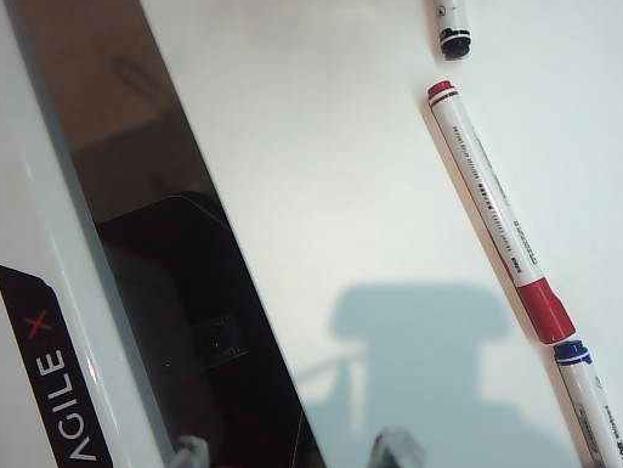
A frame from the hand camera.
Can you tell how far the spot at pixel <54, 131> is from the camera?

33.8 centimeters

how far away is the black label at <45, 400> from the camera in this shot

29.7 centimeters

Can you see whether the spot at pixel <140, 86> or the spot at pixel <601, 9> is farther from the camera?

The spot at pixel <140, 86>

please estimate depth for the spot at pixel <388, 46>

30.5 centimeters

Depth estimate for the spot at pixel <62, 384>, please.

29.7 centimeters

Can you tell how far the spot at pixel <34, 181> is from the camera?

31.7 centimeters

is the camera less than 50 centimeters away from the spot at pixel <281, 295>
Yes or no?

Yes

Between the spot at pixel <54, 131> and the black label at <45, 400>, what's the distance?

15.3 centimeters

